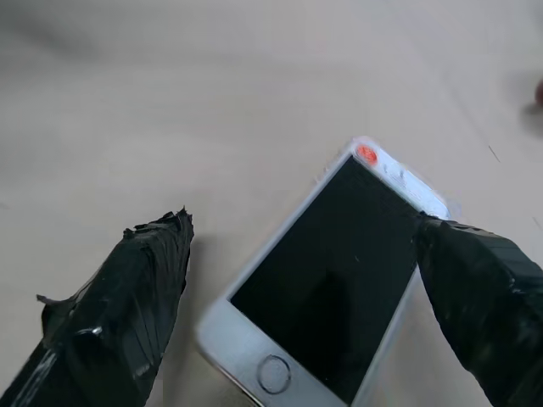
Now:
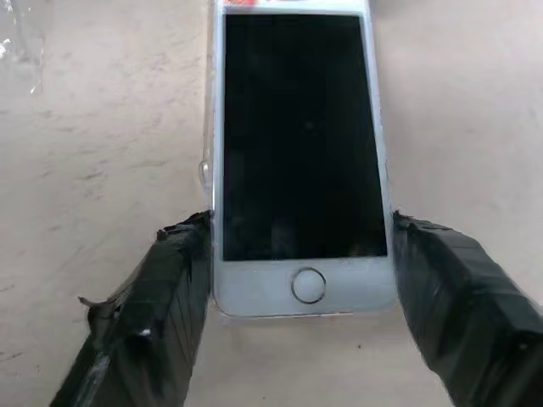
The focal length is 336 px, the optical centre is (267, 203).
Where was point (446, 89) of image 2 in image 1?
out of view
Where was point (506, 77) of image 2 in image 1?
out of view
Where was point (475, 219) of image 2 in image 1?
out of view
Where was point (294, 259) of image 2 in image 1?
moved
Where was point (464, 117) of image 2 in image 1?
out of view
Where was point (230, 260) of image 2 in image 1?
moved
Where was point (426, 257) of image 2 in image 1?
on the gripper
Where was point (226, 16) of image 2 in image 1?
moved
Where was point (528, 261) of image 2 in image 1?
out of view
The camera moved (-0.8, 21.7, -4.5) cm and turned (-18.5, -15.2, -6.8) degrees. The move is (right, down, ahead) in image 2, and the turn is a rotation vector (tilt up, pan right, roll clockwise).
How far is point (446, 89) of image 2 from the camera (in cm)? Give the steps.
Match in image 1: out of view, so can't triangulate
Estimated depth ≈ 13.6 cm
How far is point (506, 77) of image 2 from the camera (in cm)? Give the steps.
Match in image 1: out of view, so can't triangulate
Estimated depth ≈ 13.9 cm
